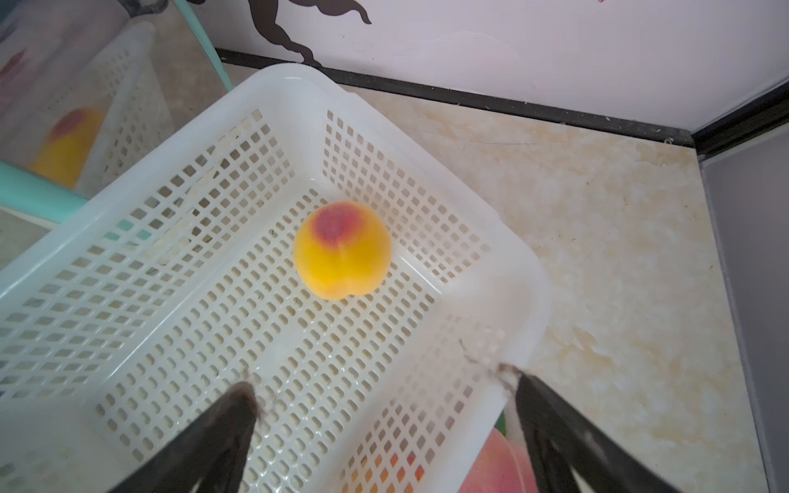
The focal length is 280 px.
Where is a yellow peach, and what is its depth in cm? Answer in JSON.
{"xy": [343, 242], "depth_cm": 20.8}
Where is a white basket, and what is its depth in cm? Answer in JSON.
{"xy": [157, 303], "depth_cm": 23.8}
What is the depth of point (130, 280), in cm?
21.0
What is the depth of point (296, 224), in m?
0.28
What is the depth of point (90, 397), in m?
0.23
